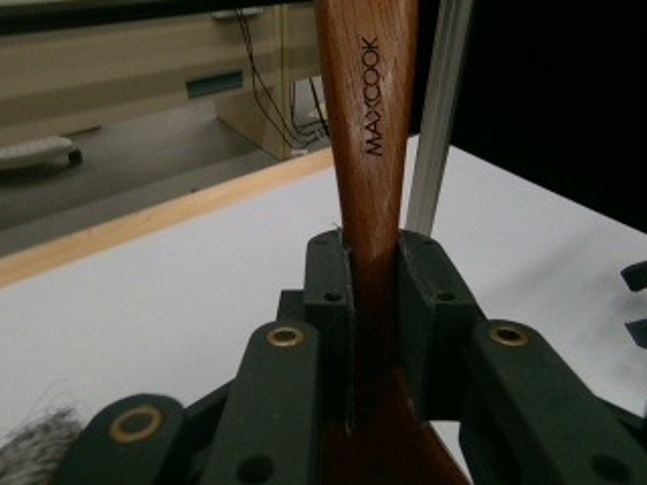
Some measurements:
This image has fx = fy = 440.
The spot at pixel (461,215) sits 521 millimeters from the camera.
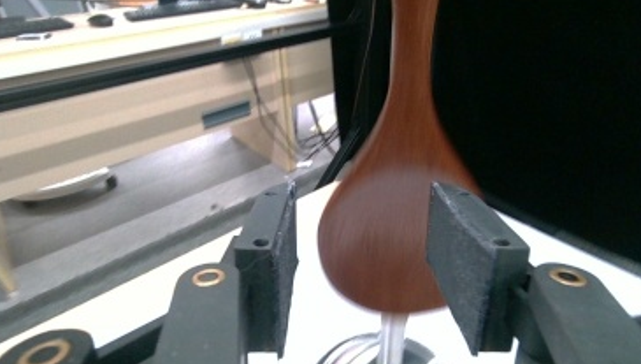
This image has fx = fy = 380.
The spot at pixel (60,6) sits 1366 millimeters from the camera.
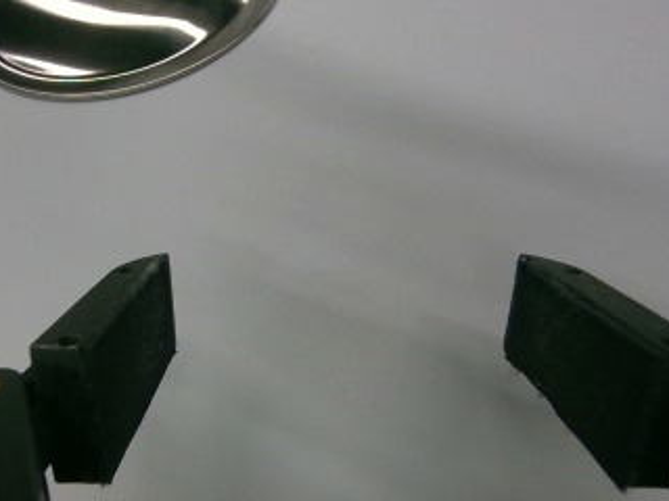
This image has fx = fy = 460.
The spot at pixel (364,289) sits 128 millimeters from the camera.
